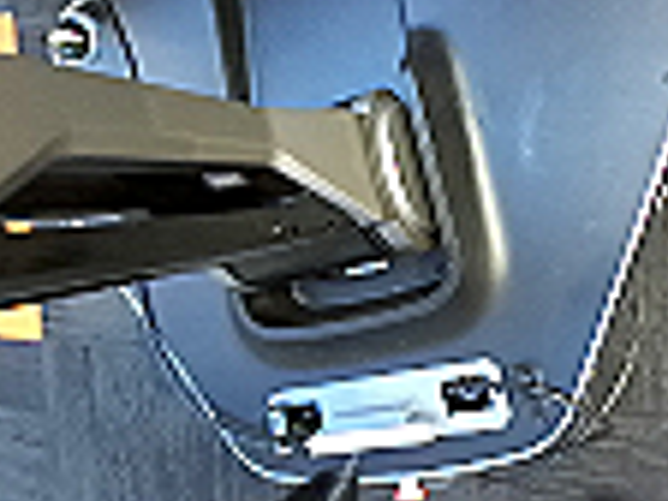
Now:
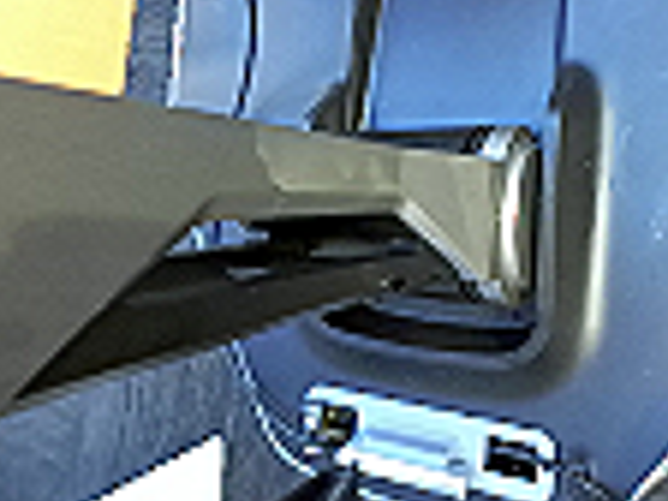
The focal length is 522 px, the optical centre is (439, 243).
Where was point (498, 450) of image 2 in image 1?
[450, 391]
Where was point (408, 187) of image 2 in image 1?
[277, 140]
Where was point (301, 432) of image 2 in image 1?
[267, 439]
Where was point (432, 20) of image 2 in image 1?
[294, 35]
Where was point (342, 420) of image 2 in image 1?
[308, 417]
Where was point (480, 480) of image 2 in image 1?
[445, 426]
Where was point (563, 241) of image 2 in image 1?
[451, 180]
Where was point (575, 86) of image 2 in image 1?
[423, 47]
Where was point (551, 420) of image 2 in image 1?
[489, 344]
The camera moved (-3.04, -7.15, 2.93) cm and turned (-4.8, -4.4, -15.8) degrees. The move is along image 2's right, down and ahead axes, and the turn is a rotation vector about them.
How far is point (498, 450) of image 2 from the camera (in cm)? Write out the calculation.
Match in image 1: (450, 391)
Lens distortion: small
Corrected for the turn = (450, 391) rotated by (4.8, 4.4, 15.8) degrees = (455, 348)
Disparity in y = 348 - 450 = -102 px
Pixels from centre = 348 - 243 = 105 px
Depth = (focal length · move down - pixels from centre · move ahead) / disparity = (522 · (-7.15) - 105 · 2.93) / (-102) = (-3732.3 - 307.65) / (-102) = -4039.95 / (-102) = 39.6 cm
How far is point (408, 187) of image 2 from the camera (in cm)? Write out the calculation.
Match in image 1: (277, 140)
Lens distortion: small
Corrected for the turn = (277, 140) rotated by (4.8, 4.4, 15.8) degrees = (356, 61)
Disparity in y = 61 - 187 = -126 px
Pixels from centre = 61 - 243 = -182 px
Depth = (focal length · move down - pixels from centre · move ahead) / disparity = (522 · (-7.15) - (-182) · 2.93) / (-126) = (-3732.3 - (-533.26)) / (-126) = -3199.04 / (-126) = 25.4 cm
